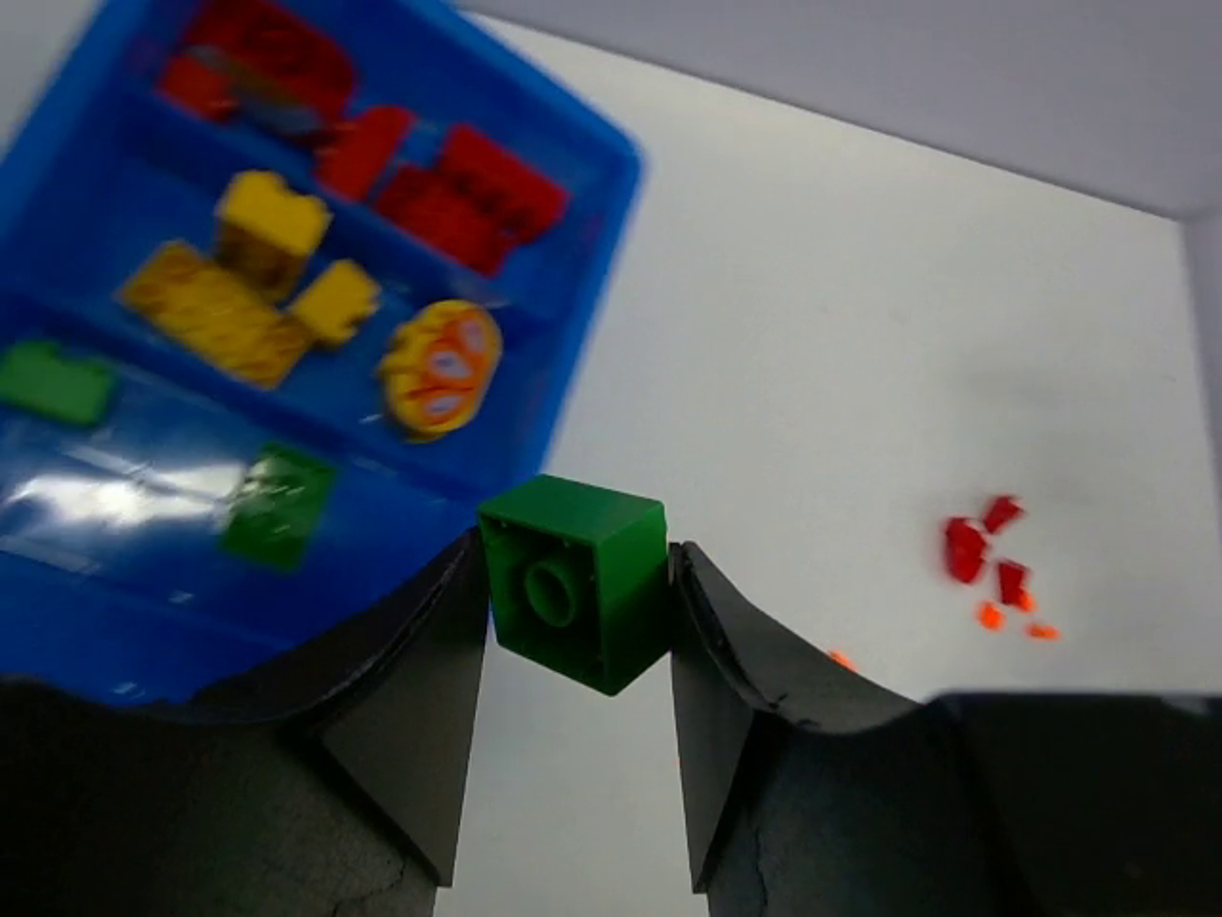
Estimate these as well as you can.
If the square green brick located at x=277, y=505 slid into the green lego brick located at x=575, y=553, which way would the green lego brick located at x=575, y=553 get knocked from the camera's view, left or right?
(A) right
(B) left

(A)

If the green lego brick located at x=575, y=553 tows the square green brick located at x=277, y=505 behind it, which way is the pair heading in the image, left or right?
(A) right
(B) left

(A)

